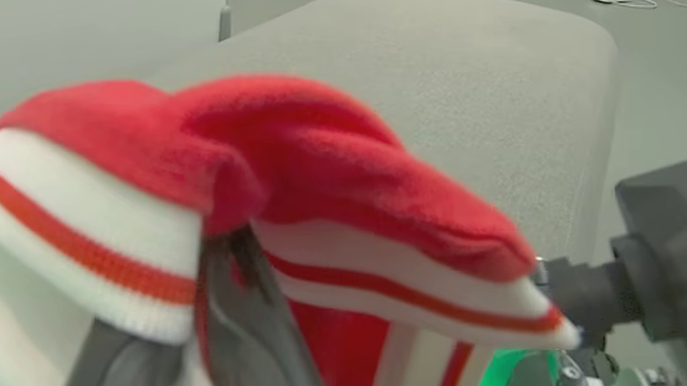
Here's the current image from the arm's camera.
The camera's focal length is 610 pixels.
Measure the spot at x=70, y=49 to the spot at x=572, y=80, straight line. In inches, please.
30.0 in.

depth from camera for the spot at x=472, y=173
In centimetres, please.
61.4 cm.

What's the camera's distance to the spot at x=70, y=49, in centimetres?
97.5 cm.

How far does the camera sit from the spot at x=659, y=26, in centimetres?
282.0 cm.

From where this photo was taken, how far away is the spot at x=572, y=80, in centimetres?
89.3 cm.

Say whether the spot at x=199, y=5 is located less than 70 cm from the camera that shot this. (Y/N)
N.

